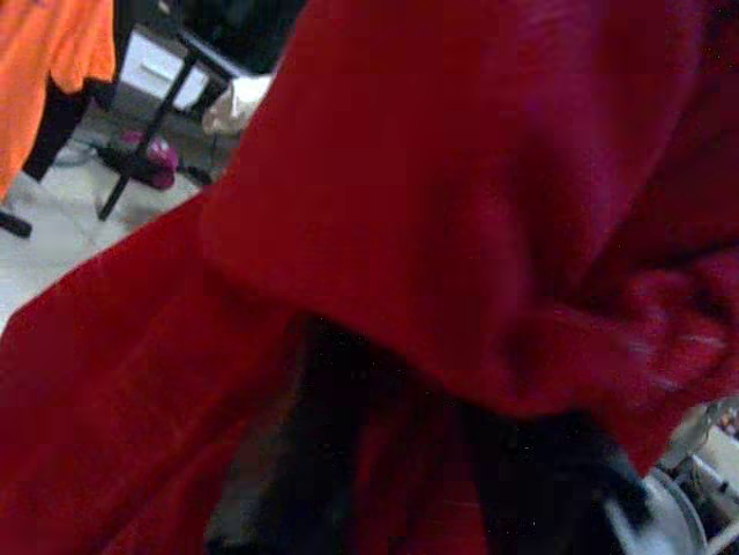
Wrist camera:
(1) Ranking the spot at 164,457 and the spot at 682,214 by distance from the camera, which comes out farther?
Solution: The spot at 164,457.
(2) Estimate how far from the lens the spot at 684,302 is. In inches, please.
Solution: 2.4 inches.
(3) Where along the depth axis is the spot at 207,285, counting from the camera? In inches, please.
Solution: 3.6 inches.
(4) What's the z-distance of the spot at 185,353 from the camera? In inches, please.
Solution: 3.7 inches.
